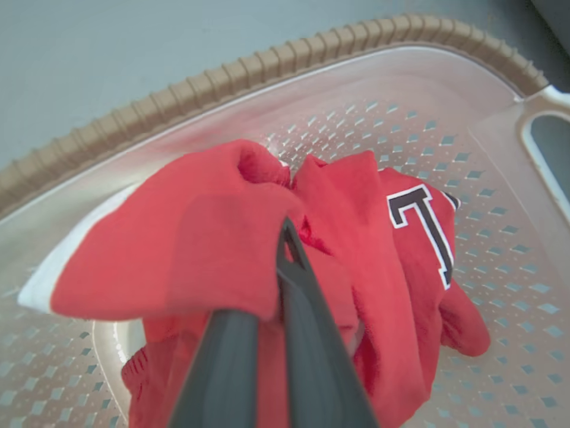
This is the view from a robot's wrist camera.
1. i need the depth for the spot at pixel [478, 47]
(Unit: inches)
4.8
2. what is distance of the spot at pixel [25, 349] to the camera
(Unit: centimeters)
15.0
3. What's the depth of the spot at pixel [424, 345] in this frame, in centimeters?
17.1
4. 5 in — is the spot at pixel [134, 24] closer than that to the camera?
Nope.
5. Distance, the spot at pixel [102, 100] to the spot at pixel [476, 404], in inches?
14.4
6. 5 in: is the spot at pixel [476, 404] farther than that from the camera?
Yep.
